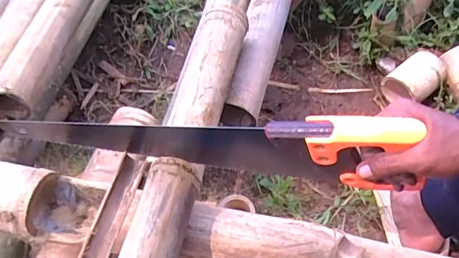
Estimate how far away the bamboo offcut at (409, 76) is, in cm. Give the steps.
Endpoints: (388, 101), (440, 59)
Actual size ≈ 13.0 cm
Size in pixels = √((440 - 388)² + (101 - 59)²) = 67 px
Focal length ≈ 420 px
Depth = focal length · actual size / size in pixels = 420 · 13.0 / 67 = 81.5 cm
